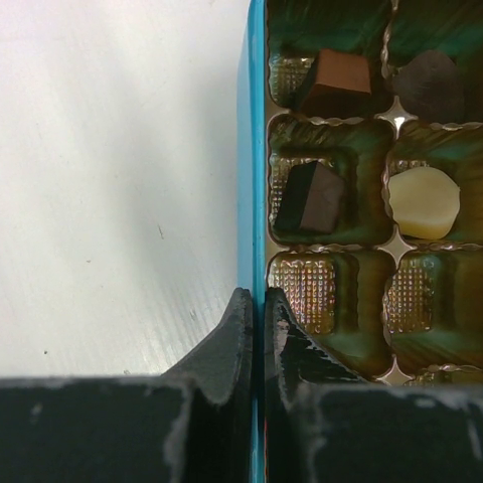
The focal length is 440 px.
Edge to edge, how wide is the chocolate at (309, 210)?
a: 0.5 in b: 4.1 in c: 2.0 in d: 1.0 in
d
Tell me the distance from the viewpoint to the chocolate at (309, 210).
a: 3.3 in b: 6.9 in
b
